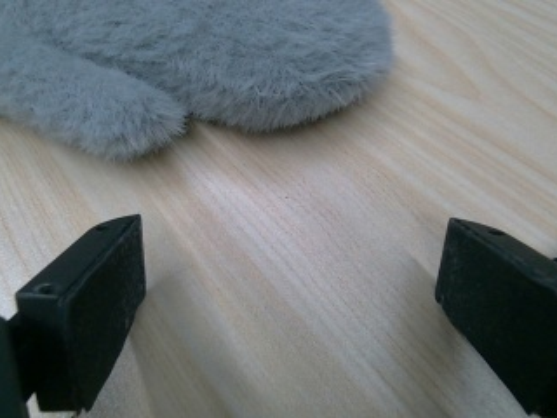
Q: Okay, pixel (192, 385) versus pixel (115, 270): which one's closer to the camera?
A: pixel (115, 270)
Q: Give the depth of pixel (98, 303) relative to the camera. A rough figure will do.
A: 64 mm
Q: I want to know how far pixel (32, 256) is from the camera. A rough figure will do.
A: 105 mm
Q: Along the viewing direction, how far away is pixel (101, 350)? A rough figure will do.
A: 65 mm
Q: Pixel (112, 84): less than 50 mm from camera? True or false?
A: false
